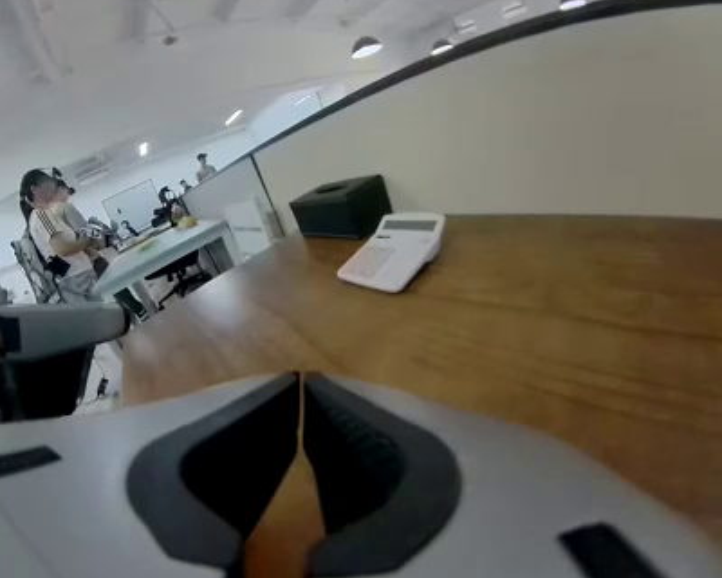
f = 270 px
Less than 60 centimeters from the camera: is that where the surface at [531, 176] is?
Yes.
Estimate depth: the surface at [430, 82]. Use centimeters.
Depth: 36.5 centimeters.
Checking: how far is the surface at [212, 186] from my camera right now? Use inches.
Approximately 50.5 inches.
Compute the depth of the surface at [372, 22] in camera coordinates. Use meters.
I'd estimate 3.687 meters.
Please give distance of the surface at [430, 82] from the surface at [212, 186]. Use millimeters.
Just about 1338 millimeters.
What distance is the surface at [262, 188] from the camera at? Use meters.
0.917 meters, roughly.
